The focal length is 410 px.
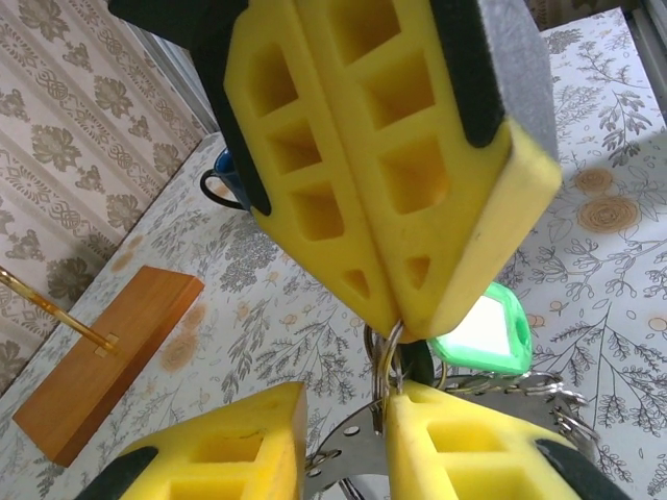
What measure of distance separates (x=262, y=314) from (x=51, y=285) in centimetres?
37.9

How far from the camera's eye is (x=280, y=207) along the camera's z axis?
77mm

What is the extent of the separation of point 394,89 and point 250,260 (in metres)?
0.416

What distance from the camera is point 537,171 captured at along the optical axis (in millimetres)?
62

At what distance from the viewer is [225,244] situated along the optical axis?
1.677 feet

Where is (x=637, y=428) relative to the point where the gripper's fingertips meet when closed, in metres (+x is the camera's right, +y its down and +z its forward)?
(0.155, 0.059, 0.116)

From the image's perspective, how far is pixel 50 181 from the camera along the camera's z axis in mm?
584

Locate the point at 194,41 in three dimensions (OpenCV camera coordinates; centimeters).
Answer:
(-2.7, -3.9, 7.5)

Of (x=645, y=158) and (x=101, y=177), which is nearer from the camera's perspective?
(x=645, y=158)

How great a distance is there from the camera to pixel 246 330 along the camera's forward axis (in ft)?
1.275

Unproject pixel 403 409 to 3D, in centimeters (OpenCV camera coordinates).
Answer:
(1.2, 2.9, 7.4)

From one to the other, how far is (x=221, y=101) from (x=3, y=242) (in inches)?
24.26

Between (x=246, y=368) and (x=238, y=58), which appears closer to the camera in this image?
(x=238, y=58)

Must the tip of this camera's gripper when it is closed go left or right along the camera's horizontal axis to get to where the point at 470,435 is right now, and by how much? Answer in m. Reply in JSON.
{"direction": "right", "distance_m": 0.022}

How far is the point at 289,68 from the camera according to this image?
66mm

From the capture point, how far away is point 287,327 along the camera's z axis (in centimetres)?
36.8

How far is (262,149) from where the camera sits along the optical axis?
0.244 feet

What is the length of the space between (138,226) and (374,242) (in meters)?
0.687

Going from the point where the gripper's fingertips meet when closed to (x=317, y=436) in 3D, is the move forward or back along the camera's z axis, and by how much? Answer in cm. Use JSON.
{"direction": "forward", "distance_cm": 19.0}

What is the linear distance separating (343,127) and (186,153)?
2.674 feet

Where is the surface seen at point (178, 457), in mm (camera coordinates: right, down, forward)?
(-25, 32, 63)

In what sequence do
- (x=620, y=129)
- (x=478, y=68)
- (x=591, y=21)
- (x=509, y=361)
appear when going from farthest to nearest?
(x=591, y=21) → (x=620, y=129) → (x=509, y=361) → (x=478, y=68)

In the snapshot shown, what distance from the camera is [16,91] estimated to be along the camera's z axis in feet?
1.832

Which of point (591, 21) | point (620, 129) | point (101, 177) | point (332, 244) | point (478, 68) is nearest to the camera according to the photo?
point (478, 68)

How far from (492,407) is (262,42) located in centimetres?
10.9

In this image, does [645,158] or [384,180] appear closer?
[384,180]

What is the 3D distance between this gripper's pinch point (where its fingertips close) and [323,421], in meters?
0.216
